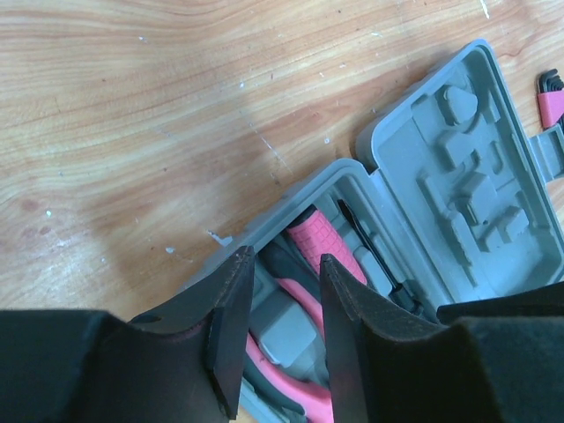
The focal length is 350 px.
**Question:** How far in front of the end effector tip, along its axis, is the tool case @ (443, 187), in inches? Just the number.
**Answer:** 3

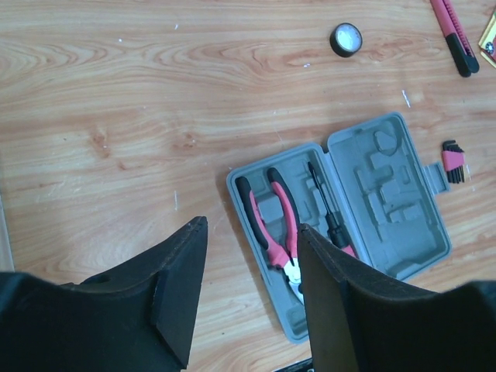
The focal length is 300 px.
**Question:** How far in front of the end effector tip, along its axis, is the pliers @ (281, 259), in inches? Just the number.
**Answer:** 3

